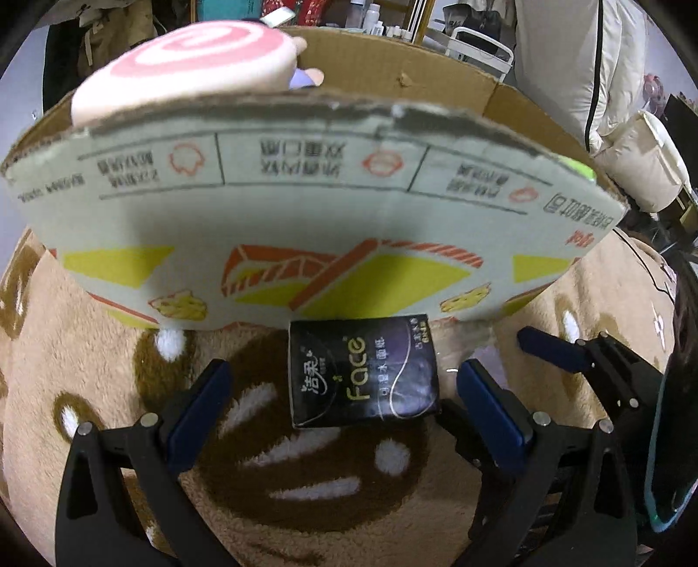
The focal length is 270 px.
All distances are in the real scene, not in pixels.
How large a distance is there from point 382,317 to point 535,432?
8.2cm

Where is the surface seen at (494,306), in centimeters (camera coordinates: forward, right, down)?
(13.2, 8.2, 1.2)

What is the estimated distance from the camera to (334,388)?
104 millimetres

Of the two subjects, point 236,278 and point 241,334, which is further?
point 241,334

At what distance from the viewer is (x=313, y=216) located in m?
0.062

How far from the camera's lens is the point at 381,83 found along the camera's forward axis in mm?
145

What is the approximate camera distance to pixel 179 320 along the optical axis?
4.12 inches

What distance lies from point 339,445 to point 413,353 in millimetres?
57

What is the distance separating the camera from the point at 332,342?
11.2 centimetres

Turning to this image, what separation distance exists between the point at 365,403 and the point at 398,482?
0.173 feet

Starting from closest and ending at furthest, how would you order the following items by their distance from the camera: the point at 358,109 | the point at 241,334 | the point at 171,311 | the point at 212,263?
the point at 358,109
the point at 212,263
the point at 171,311
the point at 241,334

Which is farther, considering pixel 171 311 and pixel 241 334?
pixel 241 334

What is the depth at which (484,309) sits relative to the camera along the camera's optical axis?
13.5 centimetres

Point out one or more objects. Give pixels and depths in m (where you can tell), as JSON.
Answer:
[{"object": "pink-swirl plush", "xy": [191, 56]}, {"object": "printed cardboard box", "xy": [305, 218], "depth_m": 0.062}]

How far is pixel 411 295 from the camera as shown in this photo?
0.350 ft

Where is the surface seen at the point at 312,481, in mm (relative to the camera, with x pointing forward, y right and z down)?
(101, -15, 92)

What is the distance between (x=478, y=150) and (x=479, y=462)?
0.373 feet

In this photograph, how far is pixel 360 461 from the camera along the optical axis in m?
0.108
